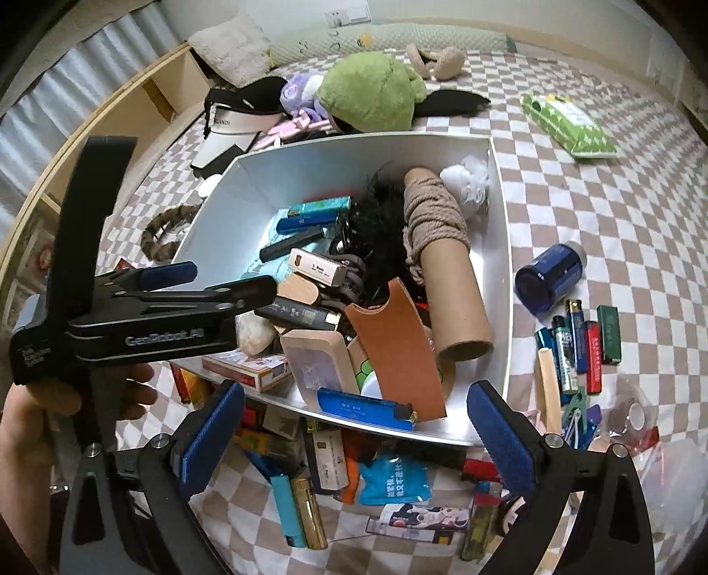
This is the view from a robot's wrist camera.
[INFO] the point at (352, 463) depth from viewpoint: 0.21 m
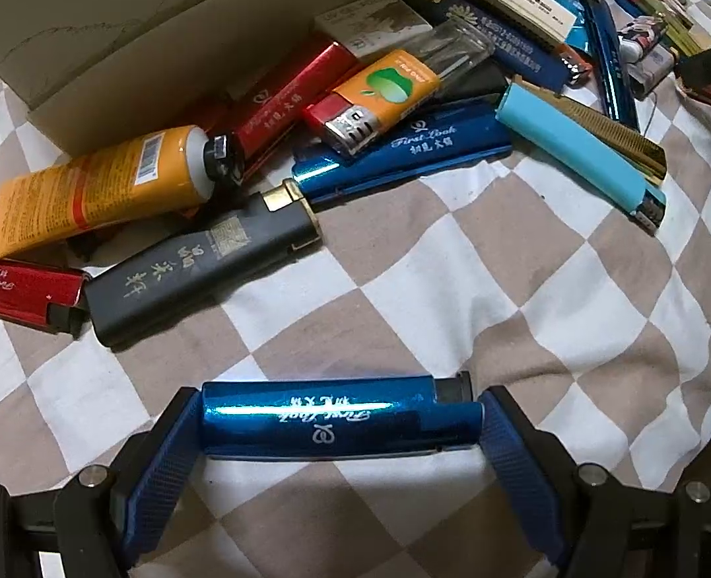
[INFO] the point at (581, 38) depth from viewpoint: 0.16 m
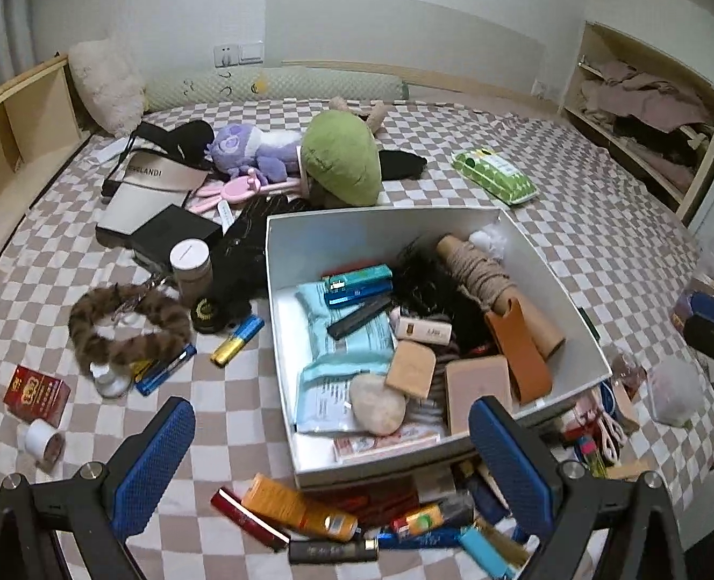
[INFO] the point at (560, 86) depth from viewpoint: 1.17 m
